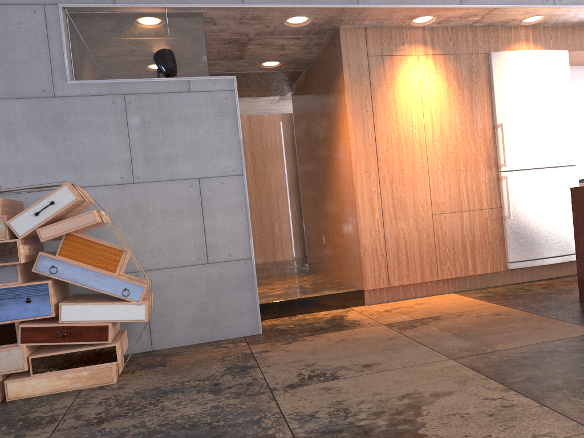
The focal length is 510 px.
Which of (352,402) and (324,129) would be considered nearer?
(352,402)

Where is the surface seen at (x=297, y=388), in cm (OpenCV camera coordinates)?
(-9, 88, 279)

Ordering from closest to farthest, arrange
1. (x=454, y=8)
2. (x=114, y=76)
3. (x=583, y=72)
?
(x=114, y=76) → (x=454, y=8) → (x=583, y=72)

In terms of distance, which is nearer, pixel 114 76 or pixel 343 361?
pixel 343 361

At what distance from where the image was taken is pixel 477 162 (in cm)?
523

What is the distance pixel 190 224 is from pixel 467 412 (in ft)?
8.57

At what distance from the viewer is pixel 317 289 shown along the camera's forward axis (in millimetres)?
5291

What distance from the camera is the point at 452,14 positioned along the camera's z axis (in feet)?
15.8

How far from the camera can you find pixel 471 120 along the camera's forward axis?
17.1 ft

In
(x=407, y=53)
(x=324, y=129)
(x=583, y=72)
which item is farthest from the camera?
(x=583, y=72)

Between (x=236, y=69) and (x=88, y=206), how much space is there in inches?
116

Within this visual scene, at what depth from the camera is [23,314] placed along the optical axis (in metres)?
3.11

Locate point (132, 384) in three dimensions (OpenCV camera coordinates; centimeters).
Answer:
(-114, 97, 318)

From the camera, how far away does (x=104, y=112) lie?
3.91 metres

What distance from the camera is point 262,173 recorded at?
9146 millimetres

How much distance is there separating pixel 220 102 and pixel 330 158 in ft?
5.83

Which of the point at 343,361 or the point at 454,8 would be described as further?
the point at 454,8

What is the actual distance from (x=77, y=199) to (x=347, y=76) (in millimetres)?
2817

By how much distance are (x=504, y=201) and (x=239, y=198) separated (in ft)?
9.28

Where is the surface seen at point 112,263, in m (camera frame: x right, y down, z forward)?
(-1.31, 0.22, 3.29)

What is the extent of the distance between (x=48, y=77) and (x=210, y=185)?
1.44 metres

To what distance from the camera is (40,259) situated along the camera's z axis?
3.14 meters

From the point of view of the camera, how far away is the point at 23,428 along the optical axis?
261 cm
